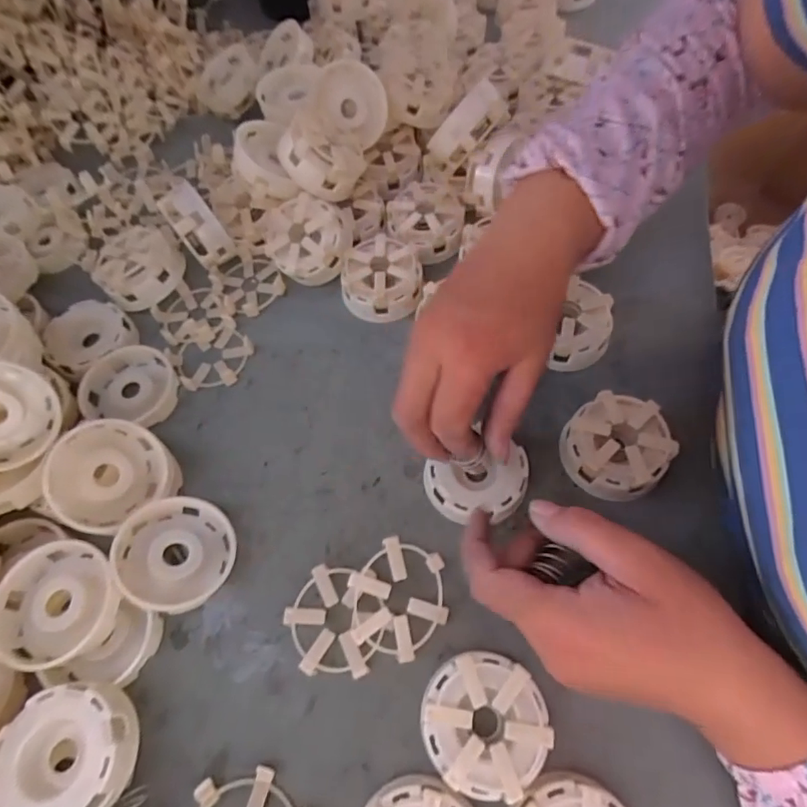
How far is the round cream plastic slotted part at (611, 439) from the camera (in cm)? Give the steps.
Endpoints: (558, 446), (679, 446)
Physical size ≈ 7.9 cm
Size in the image = 679 - 558 = 121 px
Focal length ≈ 520 px
Depth = focal length * physical size / size in the image = 520 * 7.9 / 121 = 34.0 cm
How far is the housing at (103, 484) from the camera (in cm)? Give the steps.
Endpoints: (41, 476), (181, 476)
Physical size ≈ 8.9 cm
Size in the image = 181 - 41 = 140 px
Depth = focal length * physical size / size in the image = 520 * 8.9 / 140 = 33.1 cm
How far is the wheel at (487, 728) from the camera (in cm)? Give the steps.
Endpoints: (487, 651), (487, 801)
Physical size ≈ 8.0 cm
Size in the image = 801 - 651 = 150 px
Depth = focal length * physical size / size in the image = 520 * 8.0 / 150 = 27.7 cm
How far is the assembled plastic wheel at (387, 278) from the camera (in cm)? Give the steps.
Endpoints: (381, 232), (381, 323)
Physical size ≈ 7.3 cm
Size in the image = 323 - 232 = 91 px
Depth = focal length * physical size / size in the image = 520 * 7.3 / 91 = 41.7 cm
